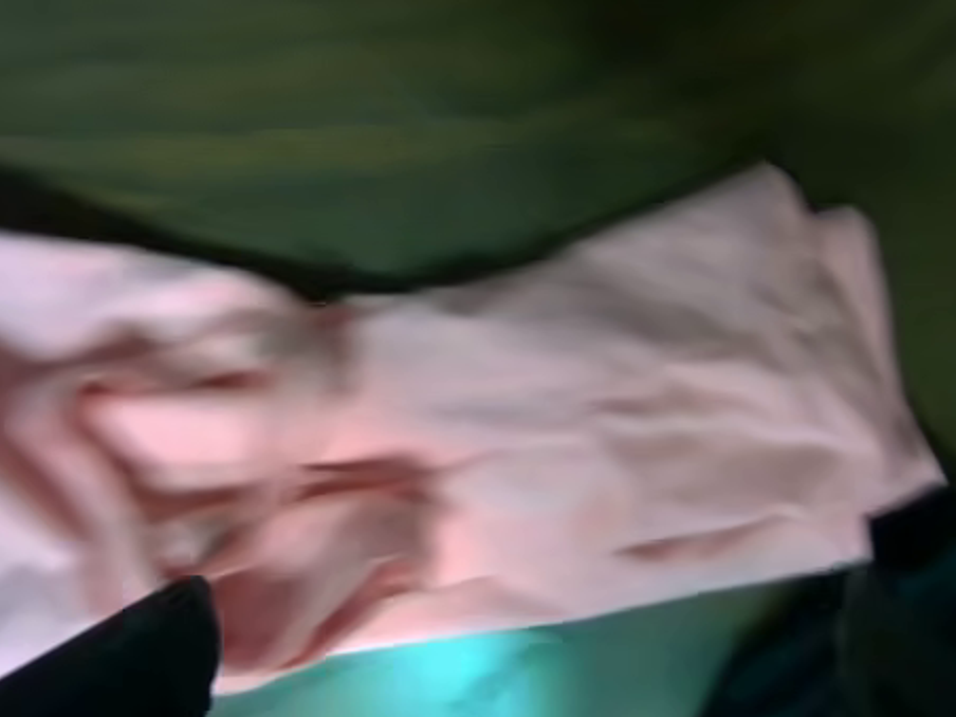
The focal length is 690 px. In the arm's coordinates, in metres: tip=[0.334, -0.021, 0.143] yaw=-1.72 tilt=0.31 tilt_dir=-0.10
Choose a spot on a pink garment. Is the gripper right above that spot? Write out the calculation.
Pink garment: at (593, 434)
Where the gripper would land: (531, 428)
Offset right in the picture ~ 0.022 m
Offset up in the picture ~ -0.002 m
Picture right, in the arm's axes = (cos(yaw), sin(yaw)) = (cos(-1.72), sin(-1.72)) = (-0.149, -0.989)
Picture up, in the arm's axes = (-sin(yaw), cos(yaw)) = (0.989, -0.149)
Move = offset right * picture right + offset up * picture up = 0.022 * (-0.149, -0.989) + (-0.002) * (0.989, -0.149) = (-0.005, -0.021) m
New position = tip + move = (0.334, -0.021) + (-0.005, -0.021) = (0.329, -0.042) m
Distance to move = sqrt((-0.005)**2 + (-0.021)**2) = 0.022 m
Lined up (within 0.02 m)? 0.022 >= 0.02, so no
